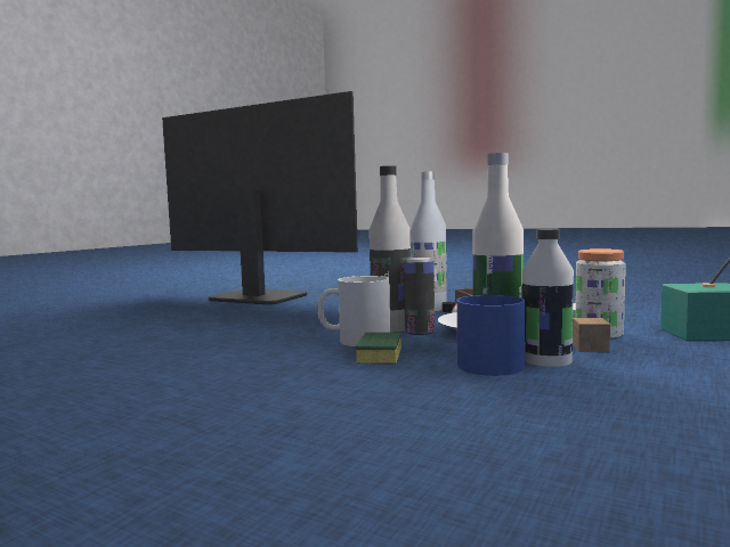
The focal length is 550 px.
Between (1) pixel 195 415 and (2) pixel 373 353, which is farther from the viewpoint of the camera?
(2) pixel 373 353

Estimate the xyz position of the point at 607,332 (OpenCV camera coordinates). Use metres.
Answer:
(0.361, 0.087, 0.819)

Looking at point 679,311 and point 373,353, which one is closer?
point 373,353

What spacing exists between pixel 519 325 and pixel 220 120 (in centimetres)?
103.1

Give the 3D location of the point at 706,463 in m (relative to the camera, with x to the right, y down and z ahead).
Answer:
(0.290, 0.161, 0.467)

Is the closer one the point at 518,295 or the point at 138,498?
the point at 138,498

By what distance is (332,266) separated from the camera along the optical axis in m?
2.239

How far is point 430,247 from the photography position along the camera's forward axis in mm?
1177

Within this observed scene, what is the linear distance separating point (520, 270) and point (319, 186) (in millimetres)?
641

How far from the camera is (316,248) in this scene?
1.350 meters

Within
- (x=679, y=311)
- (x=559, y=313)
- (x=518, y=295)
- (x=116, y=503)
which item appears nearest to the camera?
(x=116, y=503)

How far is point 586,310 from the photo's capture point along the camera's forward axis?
2.954 ft

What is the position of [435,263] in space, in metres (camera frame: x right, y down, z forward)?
(0.151, -0.021, 1.182)

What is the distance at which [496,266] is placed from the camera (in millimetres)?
811

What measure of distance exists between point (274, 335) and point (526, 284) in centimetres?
46.5

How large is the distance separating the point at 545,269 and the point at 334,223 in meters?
0.663

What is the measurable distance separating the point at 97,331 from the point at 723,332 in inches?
43.97

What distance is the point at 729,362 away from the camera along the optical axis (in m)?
0.753

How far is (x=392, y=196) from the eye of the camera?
3.276ft

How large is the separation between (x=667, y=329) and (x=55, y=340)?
1091 millimetres

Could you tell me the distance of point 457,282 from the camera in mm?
1650

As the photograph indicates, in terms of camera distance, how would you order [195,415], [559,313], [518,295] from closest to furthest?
[195,415], [559,313], [518,295]

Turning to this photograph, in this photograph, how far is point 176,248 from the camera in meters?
1.562
